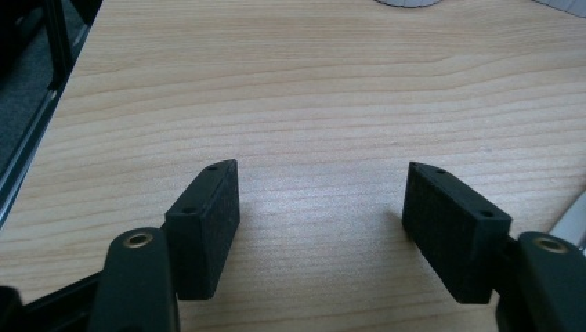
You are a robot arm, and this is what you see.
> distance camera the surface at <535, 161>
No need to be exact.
5 inches
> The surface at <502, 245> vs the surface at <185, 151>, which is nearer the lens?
the surface at <502, 245>
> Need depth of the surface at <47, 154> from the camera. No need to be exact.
5 inches
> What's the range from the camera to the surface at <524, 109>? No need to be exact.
5 inches
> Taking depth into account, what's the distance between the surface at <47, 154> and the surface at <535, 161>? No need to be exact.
8 inches
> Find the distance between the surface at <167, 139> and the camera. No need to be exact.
5 inches
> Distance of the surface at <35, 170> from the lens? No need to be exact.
5 inches
